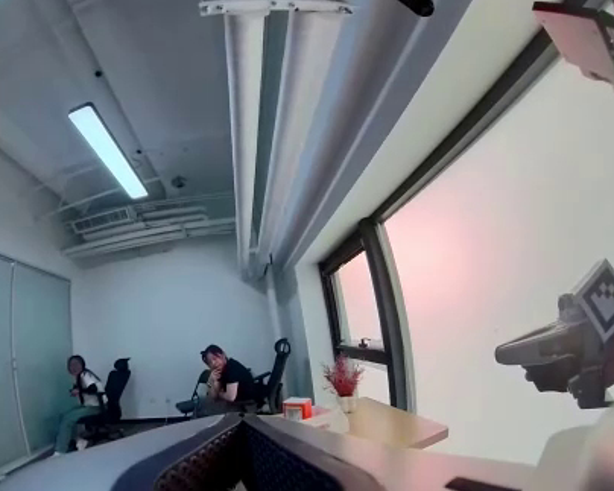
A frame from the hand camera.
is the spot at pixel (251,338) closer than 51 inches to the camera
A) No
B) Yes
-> A) No
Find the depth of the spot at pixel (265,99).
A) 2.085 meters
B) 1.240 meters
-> A) 2.085 meters
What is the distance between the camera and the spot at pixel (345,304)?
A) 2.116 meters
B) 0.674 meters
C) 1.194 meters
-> A) 2.116 meters
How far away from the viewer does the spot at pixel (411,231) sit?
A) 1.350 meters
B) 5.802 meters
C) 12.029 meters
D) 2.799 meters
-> A) 1.350 meters
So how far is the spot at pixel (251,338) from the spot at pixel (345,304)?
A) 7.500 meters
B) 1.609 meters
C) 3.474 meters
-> B) 1.609 meters
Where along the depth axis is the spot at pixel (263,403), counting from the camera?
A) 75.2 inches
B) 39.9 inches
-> A) 75.2 inches
